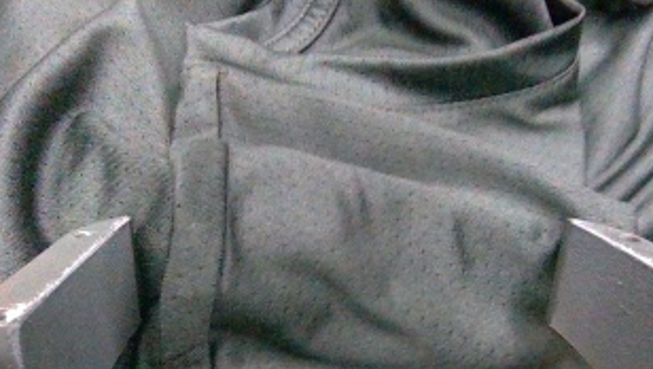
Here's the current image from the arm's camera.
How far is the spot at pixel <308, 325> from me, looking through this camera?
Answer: About 3.8 inches
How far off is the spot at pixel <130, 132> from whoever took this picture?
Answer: About 4.3 inches
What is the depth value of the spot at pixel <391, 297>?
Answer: About 3.9 inches
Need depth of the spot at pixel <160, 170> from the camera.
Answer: About 4.1 inches
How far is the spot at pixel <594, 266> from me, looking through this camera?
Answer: About 3.4 inches
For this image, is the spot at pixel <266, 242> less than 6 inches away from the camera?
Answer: Yep
